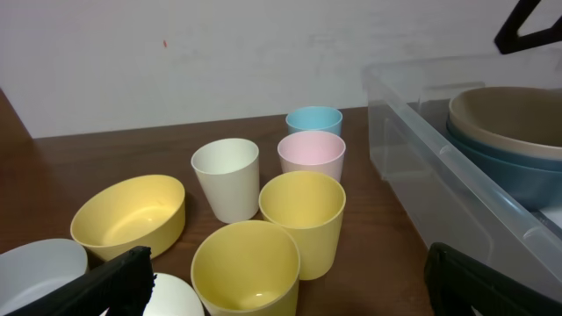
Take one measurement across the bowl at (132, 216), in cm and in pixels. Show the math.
Physical size ≈ 11.7 cm
Edge pixels: (72, 220), (184, 214)
Apparent size = sqrt((184 - 72)^2 + (220 - 214)^2) = 112 px
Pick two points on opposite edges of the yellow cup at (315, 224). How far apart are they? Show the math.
Physical size ≈ 9.0 cm
Edge pixels: (286, 173), (334, 255)
Apparent size = sqrt((334 - 286)^2 + (255 - 173)^2) = 95 px
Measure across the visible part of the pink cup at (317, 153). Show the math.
Physical size ≈ 7.7 cm
Edge pixels: (277, 147), (343, 158)
Apparent size = sqrt((343 - 277)^2 + (158 - 147)^2) = 67 px
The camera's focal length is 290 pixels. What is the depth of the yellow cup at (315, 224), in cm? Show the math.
Distance from the camera = focal length * physical size / apparent size = 290 * 9.0 / 95 = 27.5 cm
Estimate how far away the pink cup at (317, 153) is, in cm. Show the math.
Distance from the camera = focal length * physical size / apparent size = 290 * 7.7 / 67 = 33.3 cm
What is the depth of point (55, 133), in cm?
62.4
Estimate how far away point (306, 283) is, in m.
0.270
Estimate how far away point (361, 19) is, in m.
0.521
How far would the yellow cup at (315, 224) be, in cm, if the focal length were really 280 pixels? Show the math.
Distance from the camera = focal length * physical size / apparent size = 280 * 9.0 / 95 = 26.5 cm
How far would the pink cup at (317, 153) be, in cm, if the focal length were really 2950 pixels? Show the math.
Distance from the camera = focal length * physical size / apparent size = 2950 * 7.7 / 67 = 339.0 cm
